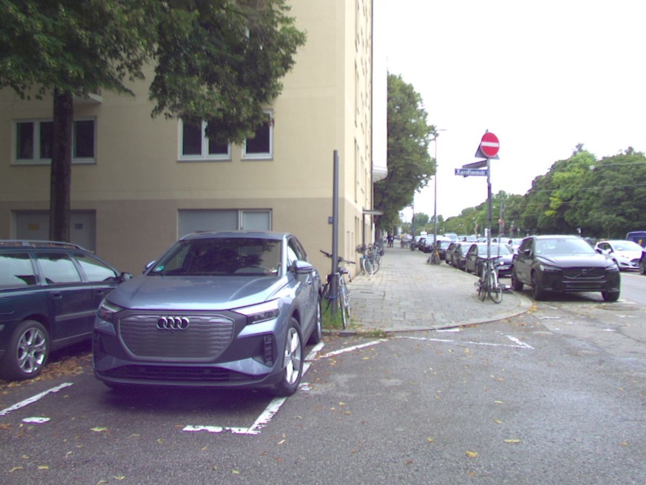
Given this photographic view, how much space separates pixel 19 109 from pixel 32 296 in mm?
13194

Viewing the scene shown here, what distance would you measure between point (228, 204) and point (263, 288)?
11.1m

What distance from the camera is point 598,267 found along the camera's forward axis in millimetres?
12992

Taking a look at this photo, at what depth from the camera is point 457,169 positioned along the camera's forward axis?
13.0 metres

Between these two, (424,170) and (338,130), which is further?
(424,170)

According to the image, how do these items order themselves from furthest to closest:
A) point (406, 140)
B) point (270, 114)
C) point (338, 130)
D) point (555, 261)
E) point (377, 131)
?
point (406, 140), point (377, 131), point (338, 130), point (555, 261), point (270, 114)

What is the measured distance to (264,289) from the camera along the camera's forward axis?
4715 millimetres

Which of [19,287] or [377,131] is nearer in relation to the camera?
[19,287]

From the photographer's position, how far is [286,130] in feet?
50.1

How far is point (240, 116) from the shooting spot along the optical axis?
948 cm

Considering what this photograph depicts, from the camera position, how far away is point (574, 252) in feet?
46.0

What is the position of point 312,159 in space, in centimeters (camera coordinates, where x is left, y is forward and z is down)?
(31, 1526, -229)

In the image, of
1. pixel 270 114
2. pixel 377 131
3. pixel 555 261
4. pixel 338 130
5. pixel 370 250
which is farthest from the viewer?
pixel 377 131

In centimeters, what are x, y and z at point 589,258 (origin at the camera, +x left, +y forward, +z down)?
(-631, 1317, 35)

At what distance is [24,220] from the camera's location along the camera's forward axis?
54.0 ft

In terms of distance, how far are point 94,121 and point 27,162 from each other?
2531 millimetres

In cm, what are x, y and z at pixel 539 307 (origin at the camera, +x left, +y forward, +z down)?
(-473, 1216, 138)

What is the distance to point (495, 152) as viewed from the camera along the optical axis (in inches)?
526

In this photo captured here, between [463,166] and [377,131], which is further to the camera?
[377,131]

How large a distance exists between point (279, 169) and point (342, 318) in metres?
7.14

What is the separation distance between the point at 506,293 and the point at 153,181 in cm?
1042

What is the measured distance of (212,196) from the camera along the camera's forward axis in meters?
15.6

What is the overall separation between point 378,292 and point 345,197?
3155 millimetres
